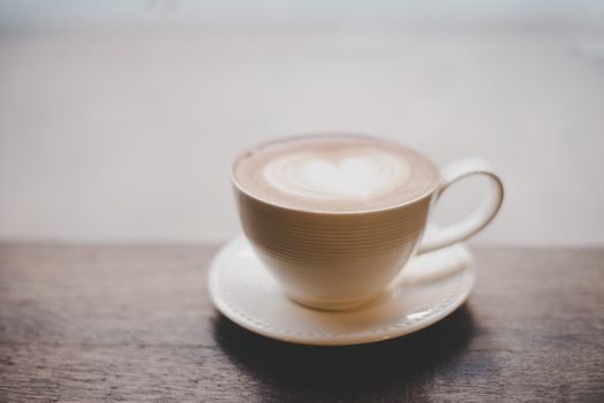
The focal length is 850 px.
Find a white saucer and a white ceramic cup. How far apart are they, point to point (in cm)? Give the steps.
White saucer: pixel (345, 327), depth ≈ 39.9 cm
White ceramic cup: pixel (354, 240), depth ≈ 37.7 cm
Difference across the image ≈ 4.2 cm
Depth difference = 39.9 − 37.7 = 2.2 cm
Total distance = √(difference across the image² + depth difference²) = √(4.2² + 2.2²) = 4.7 cm
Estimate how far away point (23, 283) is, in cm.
45.3
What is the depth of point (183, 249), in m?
0.490
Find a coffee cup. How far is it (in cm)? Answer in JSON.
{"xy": [347, 213], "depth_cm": 37.1}
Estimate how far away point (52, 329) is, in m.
0.413
